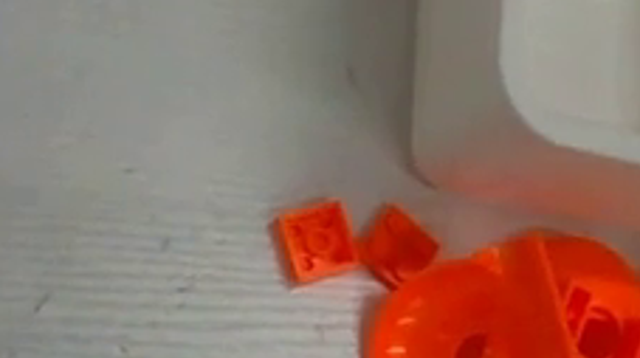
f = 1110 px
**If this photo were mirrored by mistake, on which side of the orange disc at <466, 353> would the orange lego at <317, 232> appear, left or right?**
Right

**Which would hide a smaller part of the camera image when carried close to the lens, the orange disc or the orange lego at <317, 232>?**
The orange lego

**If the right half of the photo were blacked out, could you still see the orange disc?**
No

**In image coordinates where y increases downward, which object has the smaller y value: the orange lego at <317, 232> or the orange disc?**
The orange lego

